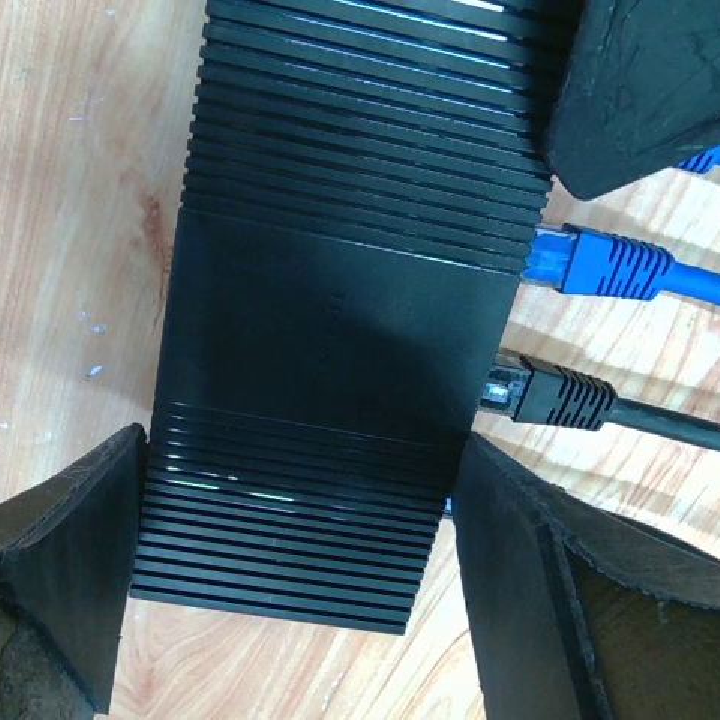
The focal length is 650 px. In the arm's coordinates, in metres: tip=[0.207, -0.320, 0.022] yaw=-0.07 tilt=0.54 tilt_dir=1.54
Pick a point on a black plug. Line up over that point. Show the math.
Black plug: at (551, 396)
Spot straight below the gripper: (301, 441)
Offset right in the image ≈ 0.055 m
Offset up in the image ≈ 0.014 m
Image right, in the arm's axes = (cos(yaw), sin(yaw)) = (cos(-0.07), sin(-0.07)) = (0.998, -0.070)
Image up, in the arm's axes = (-sin(yaw), cos(yaw)) = (0.070, 0.998)
Move = offset right × image right + offset up × image up = 0.055 × (0.998, -0.070) + 0.014 × (0.070, 0.998) = (0.056, 0.010) m
New position = tip + move = (0.207, -0.320) + (0.056, 0.010) = (0.263, -0.310) m
Distance to move = √(0.056² + 0.010²) = 0.057 m
Lined up before moving (within 0.02 m)? 0.057 ≥ 0.02, so no
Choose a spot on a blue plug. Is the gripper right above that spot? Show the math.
Blue plug: at (599, 263)
Spot straight below the gripper: (301, 441)
Offset right in the image ≈ 0.060 m
Offset up in the image ≈ 0.043 m
Image right, in the arm's axes = (cos(yaw), sin(yaw)) = (cos(-0.07), sin(-0.07)) = (0.998, -0.070)
Image up, in the arm's axes = (-sin(yaw), cos(yaw)) = (0.070, 0.998)
Move = offset right × image right + offset up × image up = 0.060 × (0.998, -0.070) + 0.043 × (0.070, 0.998) = (0.063, 0.039) m
New position = tip + move = (0.207, -0.320) + (0.063, 0.039) = (0.270, -0.281) m
Distance to move = √(0.063² + 0.039²) = 0.074 m
Lined up (within 0.02 m)? 0.074 ≥ 0.02, so no
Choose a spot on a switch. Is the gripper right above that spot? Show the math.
Switch: at (333, 302)
Spot straight below the gripper: (301, 441)
Offset right in the image ≈ 0.006 m
Offset up in the image ≈ 0.038 m
Image right, in the arm's axes = (cos(yaw), sin(yaw)) = (cos(-0.07), sin(-0.07)) = (0.998, -0.070)
Image up, in the arm's axes = (-sin(yaw), cos(yaw)) = (0.070, 0.998)
Move = offset right × image right + offset up × image up = 0.006 × (0.998, -0.070) + 0.038 × (0.070, 0.998) = (0.009, 0.038) m
New position = tip + move = (0.207, -0.320) + (0.009, 0.038) = (0.216, -0.282) m
Distance to move = √(0.009² + 0.038²) = 0.039 m
Lined up (within 0.02 m)? 0.039 ≥ 0.02, so no
